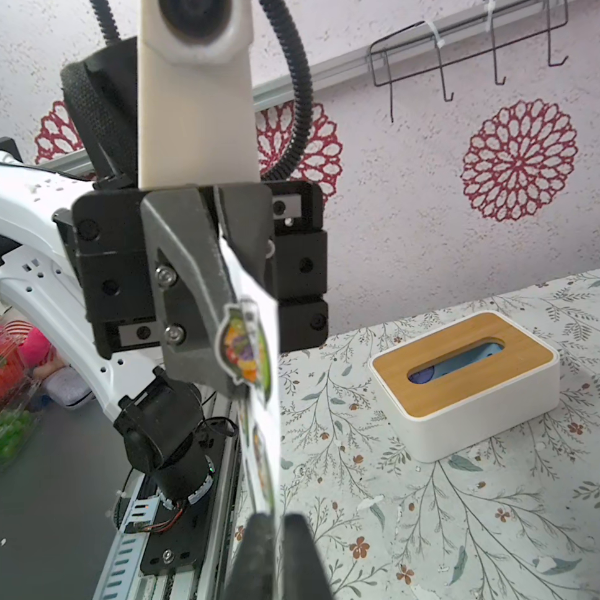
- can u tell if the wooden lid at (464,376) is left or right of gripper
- Looks like right.
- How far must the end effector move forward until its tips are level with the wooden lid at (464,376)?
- Estimated 316 mm.
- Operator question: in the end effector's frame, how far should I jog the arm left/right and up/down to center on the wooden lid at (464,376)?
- Move the gripper 203 mm to the right and 184 mm down.
